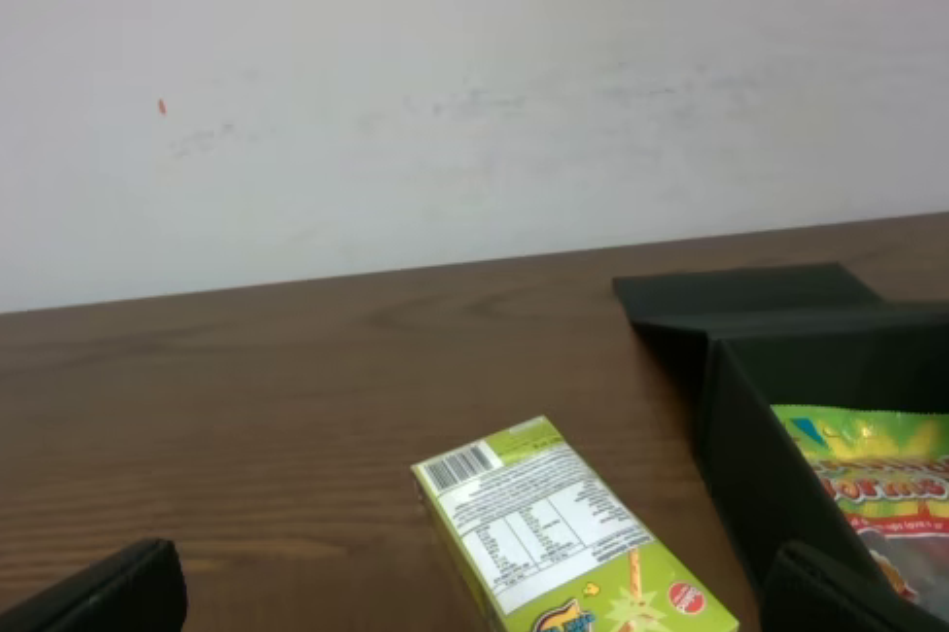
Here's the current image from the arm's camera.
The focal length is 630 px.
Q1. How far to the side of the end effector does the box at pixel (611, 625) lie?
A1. It comes to 2.2 in to the right.

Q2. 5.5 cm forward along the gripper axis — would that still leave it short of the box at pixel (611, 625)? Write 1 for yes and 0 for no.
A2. 1

